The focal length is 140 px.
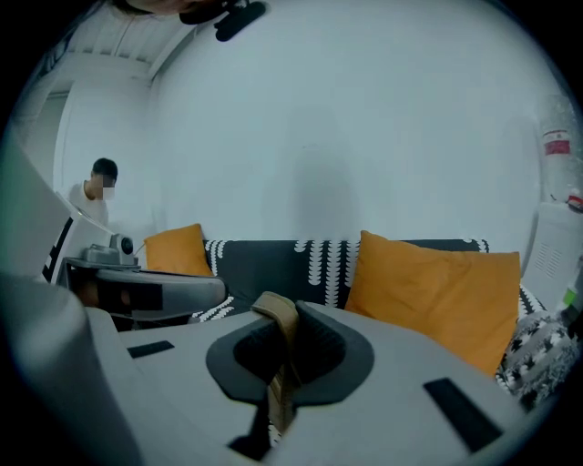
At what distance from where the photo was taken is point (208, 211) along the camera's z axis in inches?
31.37

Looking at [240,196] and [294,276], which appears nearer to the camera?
[294,276]

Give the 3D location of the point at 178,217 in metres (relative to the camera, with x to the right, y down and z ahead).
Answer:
(-0.988, -0.146, 0.969)

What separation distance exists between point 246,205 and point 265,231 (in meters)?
0.169

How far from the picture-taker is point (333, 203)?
51.7cm

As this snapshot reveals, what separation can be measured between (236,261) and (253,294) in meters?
0.198

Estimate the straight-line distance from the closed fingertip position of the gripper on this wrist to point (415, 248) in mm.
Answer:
423

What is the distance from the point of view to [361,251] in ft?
1.352

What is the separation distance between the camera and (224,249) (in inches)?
29.33

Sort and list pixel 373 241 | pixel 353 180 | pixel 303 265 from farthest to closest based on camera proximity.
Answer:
1. pixel 303 265
2. pixel 353 180
3. pixel 373 241

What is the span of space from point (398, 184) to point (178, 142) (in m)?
1.419

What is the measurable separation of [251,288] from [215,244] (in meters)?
0.365

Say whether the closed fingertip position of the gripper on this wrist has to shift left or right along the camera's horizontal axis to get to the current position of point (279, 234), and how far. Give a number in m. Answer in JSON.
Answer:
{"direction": "left", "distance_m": 0.062}

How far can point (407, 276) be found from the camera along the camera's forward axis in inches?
11.30

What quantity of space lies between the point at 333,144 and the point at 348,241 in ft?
1.241

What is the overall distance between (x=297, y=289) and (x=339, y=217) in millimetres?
345

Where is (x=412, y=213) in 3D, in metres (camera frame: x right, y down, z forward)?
(0.438, -0.077, 0.417)

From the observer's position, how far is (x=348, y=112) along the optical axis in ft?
1.309

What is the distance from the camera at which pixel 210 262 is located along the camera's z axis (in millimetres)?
801

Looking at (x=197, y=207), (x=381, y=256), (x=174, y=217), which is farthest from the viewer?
(x=174, y=217)

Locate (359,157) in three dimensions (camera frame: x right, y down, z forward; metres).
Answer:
(0.238, -0.282, 0.437)

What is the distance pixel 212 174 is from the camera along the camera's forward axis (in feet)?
2.316

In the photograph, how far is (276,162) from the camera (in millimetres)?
555

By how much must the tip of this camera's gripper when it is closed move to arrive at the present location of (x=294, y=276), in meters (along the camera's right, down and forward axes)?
(0.010, 0.124, 0.457)

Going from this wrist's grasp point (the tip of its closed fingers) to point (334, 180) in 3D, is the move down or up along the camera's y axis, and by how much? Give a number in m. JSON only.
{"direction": "up", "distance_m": 0.257}

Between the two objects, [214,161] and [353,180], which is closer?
[353,180]
